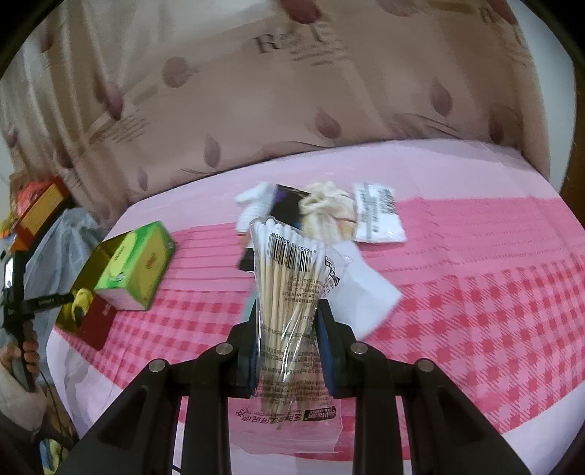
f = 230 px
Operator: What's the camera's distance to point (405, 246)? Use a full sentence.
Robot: The estimated depth of point (405, 246) from the camera is 231 millimeters.
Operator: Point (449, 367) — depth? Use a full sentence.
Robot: The scene depth at point (449, 367) is 131 millimeters.
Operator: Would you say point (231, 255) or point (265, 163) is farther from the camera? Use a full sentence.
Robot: Between point (231, 255) and point (265, 163), the greater distance from the camera belongs to point (265, 163).
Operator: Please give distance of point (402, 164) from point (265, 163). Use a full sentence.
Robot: From point (402, 164) to point (265, 163) it is 298 millimeters.
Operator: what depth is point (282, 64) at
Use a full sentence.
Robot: The image puts point (282, 64) at a depth of 338 millimeters.
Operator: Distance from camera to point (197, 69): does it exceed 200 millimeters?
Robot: yes
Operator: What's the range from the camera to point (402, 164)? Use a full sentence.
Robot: Looking through the camera, point (402, 164) is about 343 millimeters away.
